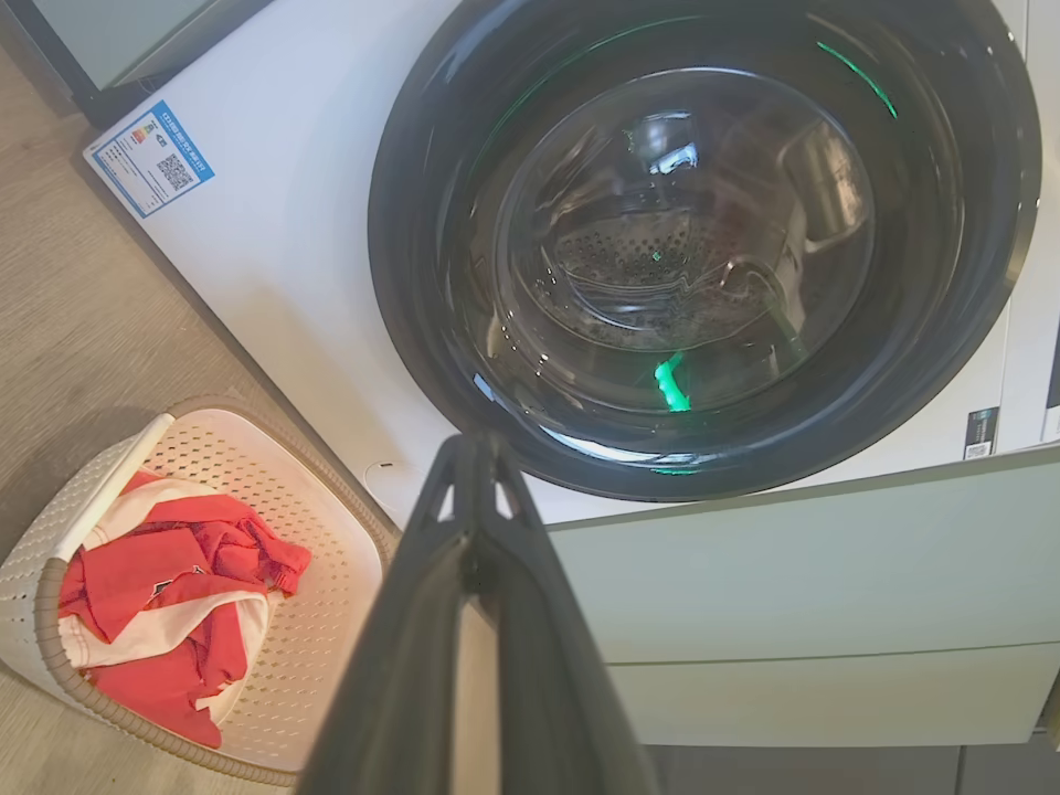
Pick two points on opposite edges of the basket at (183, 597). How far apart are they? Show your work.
True span: about 22.8 cm
Endpoints: (120, 729), (268, 422)
Apparent span = sqrt((268 - 120)^2 + (729 - 422)^2) = 341 px
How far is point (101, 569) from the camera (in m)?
0.397
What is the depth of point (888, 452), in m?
0.508
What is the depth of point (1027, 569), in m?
0.611
